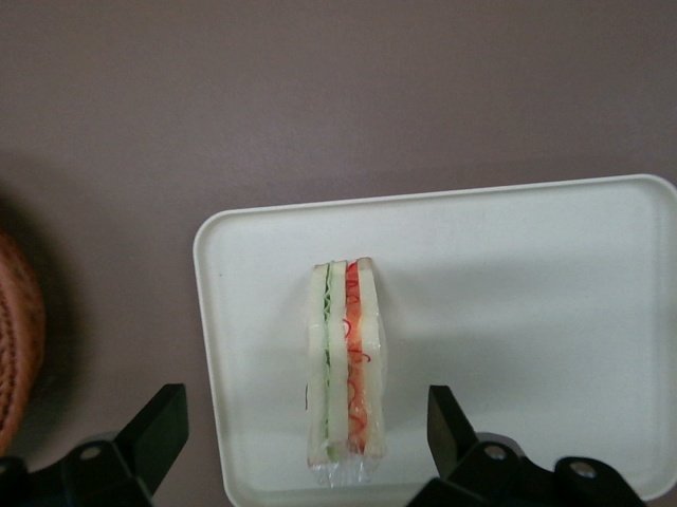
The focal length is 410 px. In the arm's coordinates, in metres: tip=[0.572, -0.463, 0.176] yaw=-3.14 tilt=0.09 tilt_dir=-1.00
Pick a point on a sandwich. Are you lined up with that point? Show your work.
Sandwich: at (344, 363)
Going straight down, the gripper lands at: (331, 319)
Offset right in the picture ~ 0.009 m
Offset up in the picture ~ -0.024 m
Picture right, in the arm's axes = (cos(yaw), sin(yaw)) = (cos(-3.14), sin(-3.14)) = (-1.000, -0.002)
Picture up, in the arm's axes = (-sin(yaw), cos(yaw)) = (0.002, -1.000)
Move = offset right * picture right + offset up * picture up = 0.009 * (-1.000, -0.002) + (-0.024) * (0.002, -1.000) = (-0.009, 0.024) m
Target = tip + move = (0.572, -0.463) + (-0.009, 0.024) = (0.563, -0.439) m
Distance to move = sqrt((-0.009)**2 + 0.024**2) = 0.026 m
Lined up (within 0.02 m)? 0.026 >= 0.02, so no
